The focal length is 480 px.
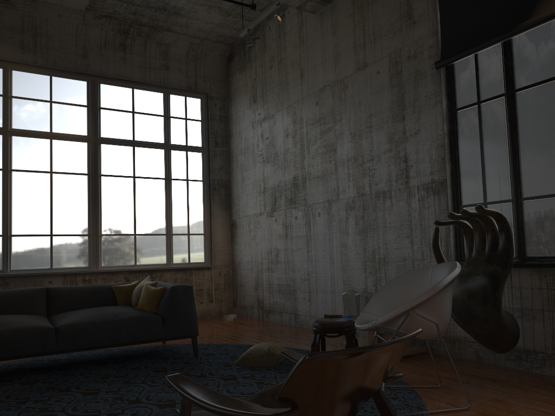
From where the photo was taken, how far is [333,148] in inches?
266

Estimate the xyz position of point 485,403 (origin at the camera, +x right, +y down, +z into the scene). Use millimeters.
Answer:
(1510, 1307, 3480)

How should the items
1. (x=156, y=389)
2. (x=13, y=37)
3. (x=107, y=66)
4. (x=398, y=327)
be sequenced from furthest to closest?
(x=107, y=66) → (x=13, y=37) → (x=156, y=389) → (x=398, y=327)

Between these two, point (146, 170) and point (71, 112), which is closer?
point (71, 112)

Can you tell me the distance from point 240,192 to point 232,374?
5004 mm

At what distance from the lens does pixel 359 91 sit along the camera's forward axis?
630cm

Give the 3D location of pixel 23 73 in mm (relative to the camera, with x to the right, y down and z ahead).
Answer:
(-4127, -2436, 7792)

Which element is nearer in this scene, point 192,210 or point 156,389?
point 156,389

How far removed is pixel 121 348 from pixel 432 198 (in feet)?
13.8

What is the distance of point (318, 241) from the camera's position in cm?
703

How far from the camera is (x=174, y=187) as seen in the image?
9.00m

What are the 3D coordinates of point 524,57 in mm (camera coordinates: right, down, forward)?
(2316, -1561, 4506)

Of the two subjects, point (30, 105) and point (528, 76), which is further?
point (30, 105)

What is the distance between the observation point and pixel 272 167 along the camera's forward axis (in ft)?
26.8

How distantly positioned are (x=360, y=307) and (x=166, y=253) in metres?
4.53

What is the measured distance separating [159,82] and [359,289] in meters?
5.47

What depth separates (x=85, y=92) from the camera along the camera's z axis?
8.28 m

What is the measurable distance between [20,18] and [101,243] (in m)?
3.84

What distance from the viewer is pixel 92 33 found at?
27.2ft

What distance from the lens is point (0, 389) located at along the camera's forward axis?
4.31 metres

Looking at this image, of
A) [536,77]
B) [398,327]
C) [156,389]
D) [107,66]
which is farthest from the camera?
[107,66]

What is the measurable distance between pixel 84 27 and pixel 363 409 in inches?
304

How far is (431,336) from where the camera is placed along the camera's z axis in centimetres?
345
